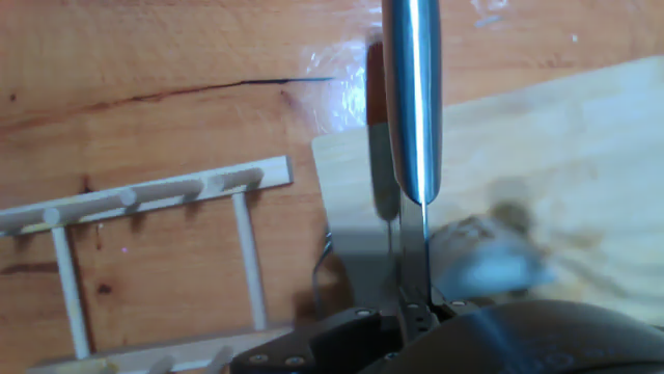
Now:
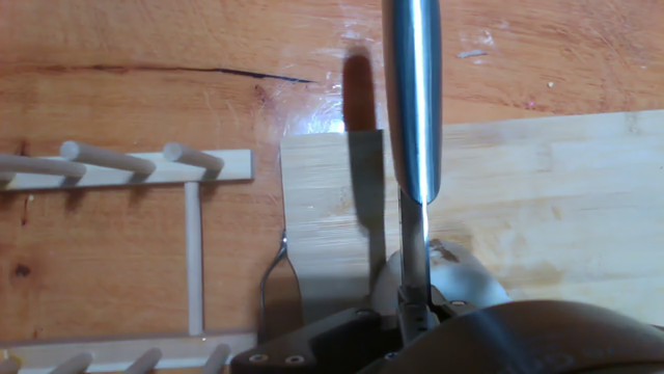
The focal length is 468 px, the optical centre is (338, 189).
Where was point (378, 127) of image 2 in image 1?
hidden
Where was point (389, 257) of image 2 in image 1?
hidden
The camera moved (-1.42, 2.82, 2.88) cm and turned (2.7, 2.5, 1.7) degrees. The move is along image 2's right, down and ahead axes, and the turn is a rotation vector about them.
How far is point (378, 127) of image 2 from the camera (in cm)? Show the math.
Match in image 1: hidden, so can't triangulate
Estimated depth: about 32.6 cm
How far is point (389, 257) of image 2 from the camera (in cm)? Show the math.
Match in image 1: hidden, so can't triangulate
Estimated depth: about 30.6 cm
